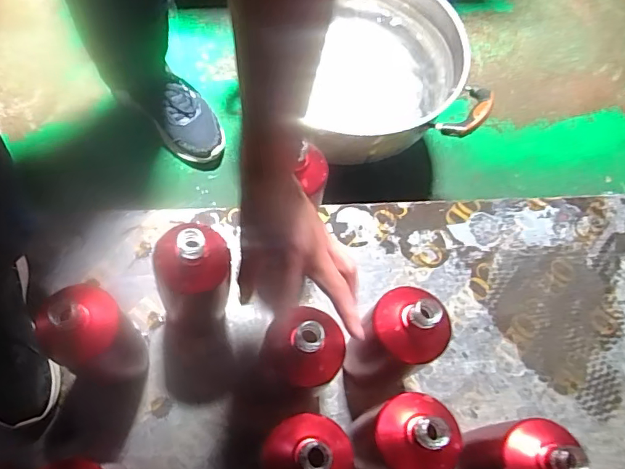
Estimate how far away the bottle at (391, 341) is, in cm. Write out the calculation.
Endpoints: (433, 294), (361, 385)
Physical span: about 13.2 cm
Apparent span = sqrt((433 - 361)^2 + (385 - 294)^2) = 116 px
Focal length: about 480 px
Distance from the camera = focal length * physical span / apparent span = 480 * 13.2 / 116 = 54.6 cm
